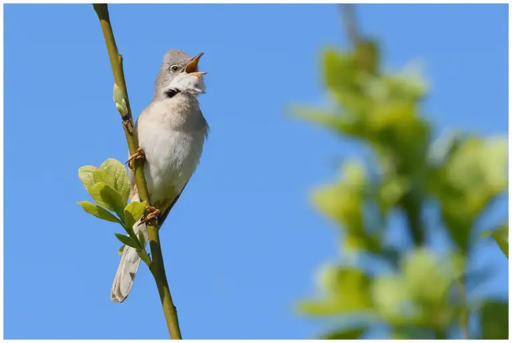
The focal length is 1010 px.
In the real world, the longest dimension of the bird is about 126 millimetres.
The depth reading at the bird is 496 millimetres.
